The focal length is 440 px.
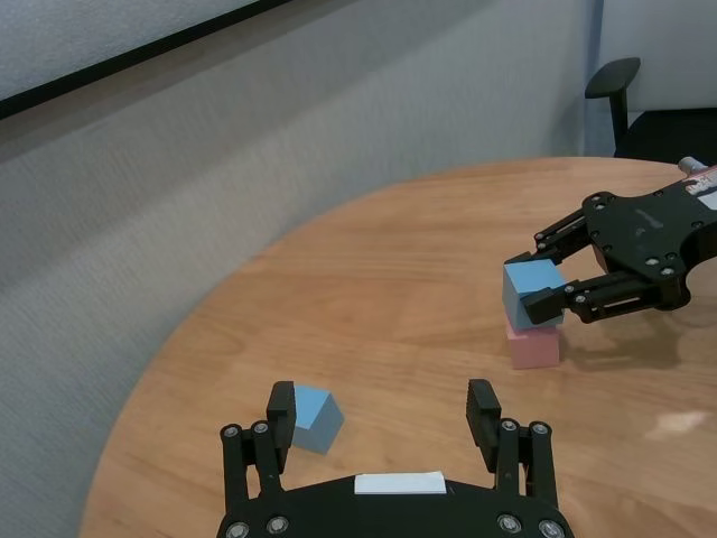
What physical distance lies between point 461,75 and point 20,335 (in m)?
0.758

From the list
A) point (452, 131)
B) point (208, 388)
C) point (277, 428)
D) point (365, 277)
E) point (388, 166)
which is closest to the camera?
point (277, 428)

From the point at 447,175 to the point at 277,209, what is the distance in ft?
0.722

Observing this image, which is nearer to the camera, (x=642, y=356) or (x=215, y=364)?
(x=642, y=356)

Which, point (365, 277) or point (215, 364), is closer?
point (215, 364)

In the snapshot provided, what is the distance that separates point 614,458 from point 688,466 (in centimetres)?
3.2

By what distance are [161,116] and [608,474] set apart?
468mm

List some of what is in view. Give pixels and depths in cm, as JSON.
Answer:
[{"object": "blue block", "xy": [533, 275], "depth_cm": 26.7}, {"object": "dark chair", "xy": [615, 82], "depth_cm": 103.2}]

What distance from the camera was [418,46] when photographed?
69.1 centimetres

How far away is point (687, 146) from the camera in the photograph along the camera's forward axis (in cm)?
102.6

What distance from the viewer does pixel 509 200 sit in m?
0.466

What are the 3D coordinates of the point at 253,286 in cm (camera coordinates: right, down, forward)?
(-11.1, 1.4, 49.2)

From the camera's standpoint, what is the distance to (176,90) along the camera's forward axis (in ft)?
1.453

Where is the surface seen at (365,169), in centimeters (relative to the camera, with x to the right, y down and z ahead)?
(1.9, -15.7, 66.5)

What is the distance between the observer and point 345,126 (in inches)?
24.34

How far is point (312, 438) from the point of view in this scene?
0.282 m

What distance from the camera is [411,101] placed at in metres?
0.708

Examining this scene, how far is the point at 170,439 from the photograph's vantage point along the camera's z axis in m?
0.346
